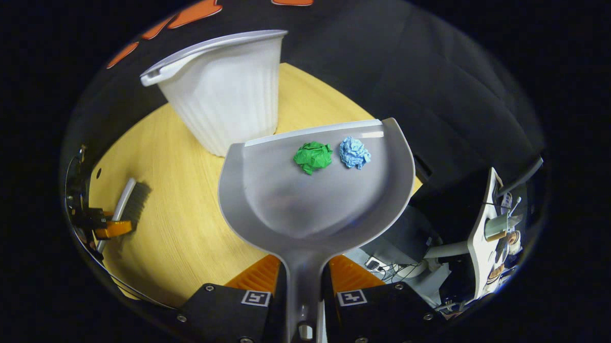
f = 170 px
Q1. Point to the dustpan, then give the depth in centimetres.
A1. (x=277, y=195), 18.8 cm

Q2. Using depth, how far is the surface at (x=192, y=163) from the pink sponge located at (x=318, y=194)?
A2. can't see any pink sponge

